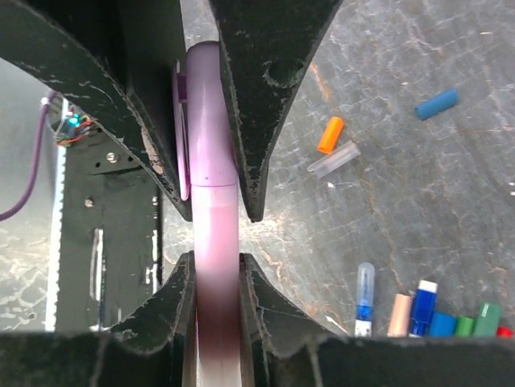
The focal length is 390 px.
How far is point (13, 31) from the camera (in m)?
0.060
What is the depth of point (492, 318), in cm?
26.1
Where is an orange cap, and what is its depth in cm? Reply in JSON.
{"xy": [330, 135], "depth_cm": 33.2}
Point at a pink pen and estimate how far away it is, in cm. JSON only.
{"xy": [217, 298], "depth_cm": 12.1}
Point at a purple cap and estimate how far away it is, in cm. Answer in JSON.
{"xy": [206, 117], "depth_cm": 10.7}
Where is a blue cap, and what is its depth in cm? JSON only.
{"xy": [436, 102], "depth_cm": 30.8}
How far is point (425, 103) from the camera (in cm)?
31.0
